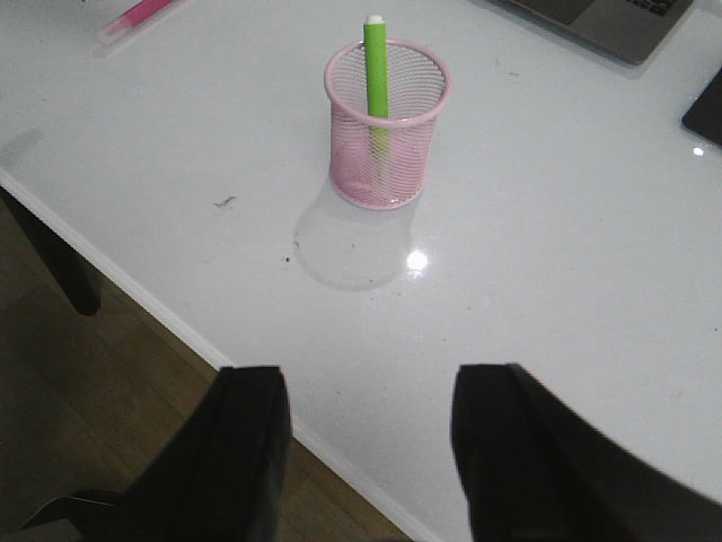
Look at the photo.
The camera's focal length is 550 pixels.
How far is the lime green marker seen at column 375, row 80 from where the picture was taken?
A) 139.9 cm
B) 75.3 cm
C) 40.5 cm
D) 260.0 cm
C)
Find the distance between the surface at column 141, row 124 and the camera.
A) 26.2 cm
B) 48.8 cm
B)
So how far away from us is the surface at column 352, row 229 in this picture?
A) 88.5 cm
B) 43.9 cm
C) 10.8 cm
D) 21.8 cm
B)
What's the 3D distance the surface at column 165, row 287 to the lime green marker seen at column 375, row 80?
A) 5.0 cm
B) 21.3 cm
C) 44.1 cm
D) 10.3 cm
B)
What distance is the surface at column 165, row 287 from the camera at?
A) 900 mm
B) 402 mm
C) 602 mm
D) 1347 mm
B)
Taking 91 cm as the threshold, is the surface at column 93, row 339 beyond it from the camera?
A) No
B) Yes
B)
